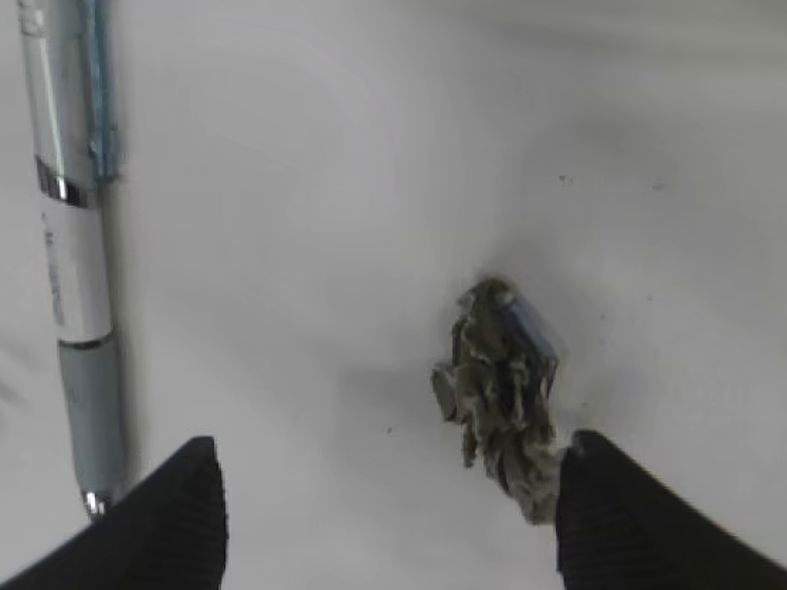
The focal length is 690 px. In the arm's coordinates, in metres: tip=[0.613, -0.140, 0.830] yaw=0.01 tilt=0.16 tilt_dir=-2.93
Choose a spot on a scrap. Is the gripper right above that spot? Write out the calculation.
Scrap: pixel (502, 392)
Where the gripper would land: (412, 343)
Error right in the image ≈ 0.020 m
Error up in the image ≈ -0.001 m
Image right, in the arm's axes = (cos(yaw), sin(yaw)) = (cos(0.01), sin(0.01)) = (1.000, 0.010)
Image up, in the arm's axes = (-sin(yaw), cos(yaw)) = (-0.010, 1.000)
Move = error right · image right + error up · image up = 0.020 · (1.000, 0.010) + (-0.001) · (-0.010, 1.000) = (0.020, -0.001) m
Goal = tip + move = (0.613, -0.140) + (0.020, -0.001) = (0.633, -0.141) m
Length of the move = √(0.020² + (-0.001)²) = 0.02002 m
Lined up (within 0.02 m)? 0.02002 ≥ 0.02, so no
